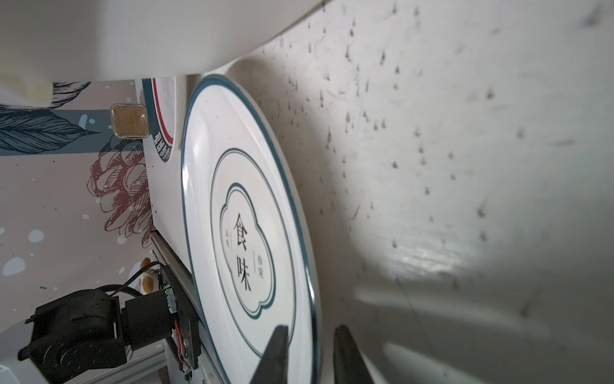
camera to the spot at pixel (122,170) distance pls
Reply in plain English.
Estimated at 61.8 centimetres.
camera to the spot at pixel (493,323) distance pls
Reply in plain English.
Estimated at 6.2 centimetres.
camera to the spot at pixel (460,211) distance pls
Reply in plain English.
Estimated at 6.2 centimetres.
camera to the spot at pixel (429,222) distance pls
Reply in plain English.
Estimated at 6.9 centimetres.
